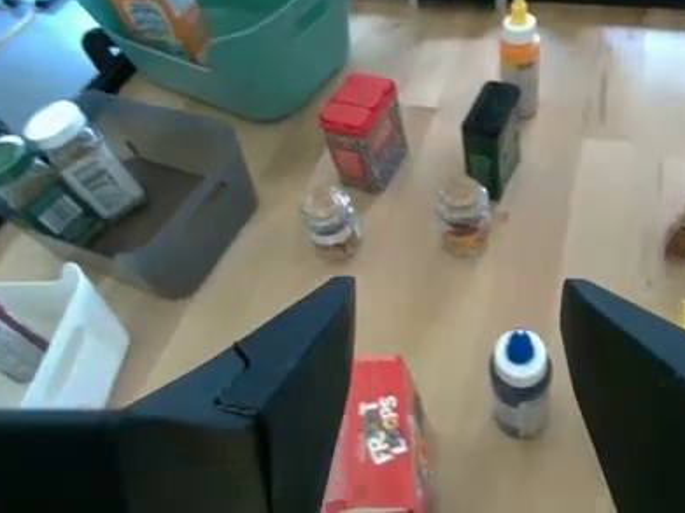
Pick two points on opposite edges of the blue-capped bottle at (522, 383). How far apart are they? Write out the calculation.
True size: about 2.9 cm
Endpoints: (493, 383), (549, 383)
Apparent size = 549 - 493 = 56 px
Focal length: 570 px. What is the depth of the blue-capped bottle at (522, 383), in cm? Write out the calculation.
Depth = focal length * true size / apparent size = 570 * 2.9 / 56 = 29.5 cm
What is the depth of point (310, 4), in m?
0.524
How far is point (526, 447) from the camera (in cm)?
35.8
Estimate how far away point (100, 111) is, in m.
0.542
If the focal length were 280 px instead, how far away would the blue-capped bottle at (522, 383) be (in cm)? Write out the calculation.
Depth = focal length * true size / apparent size = 280 * 2.9 / 56 = 14.5 cm
